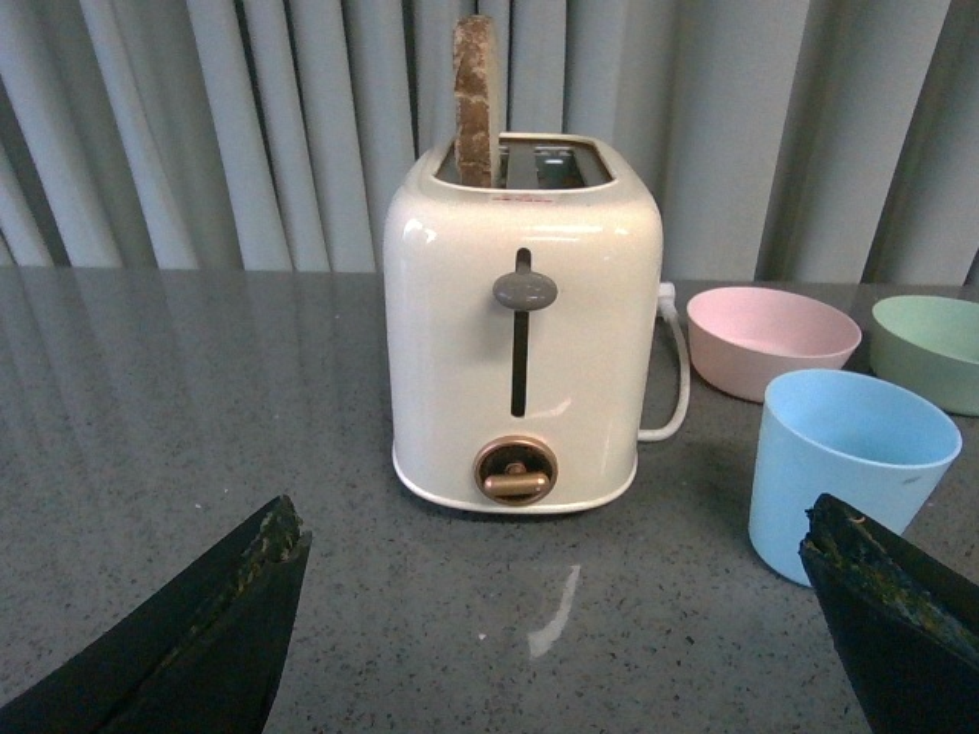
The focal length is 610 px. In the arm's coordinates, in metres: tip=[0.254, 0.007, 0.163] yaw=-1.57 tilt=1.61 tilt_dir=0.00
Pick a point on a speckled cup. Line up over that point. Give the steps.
Speckled cup: pixel (845, 473)
Where the gripper would land: below the image
Offset right in the image ≈ 0.133 m
Offset up in the image ≈ 0.111 m
Image right, in the arm's axes = (cos(yaw), sin(yaw)) = (cos(-1.57), sin(-1.57)) = (0.001, -1.000)
Image up, in the arm's axes = (-sin(yaw), cos(yaw)) = (1.000, 0.001)
Move = offset right * image right + offset up * image up = 0.133 * (0.001, -1.000) + 0.111 * (1.000, 0.001) = (0.111, -0.133) m
Goal = tip + move = (0.254, 0.007) + (0.111, -0.133) = (0.365, -0.126) m
Distance to move = sqrt(0.111^2 + (-0.133)^2) = 0.173 m
Lined up already (within 0.02 m)? 0.173 >= 0.02, so no
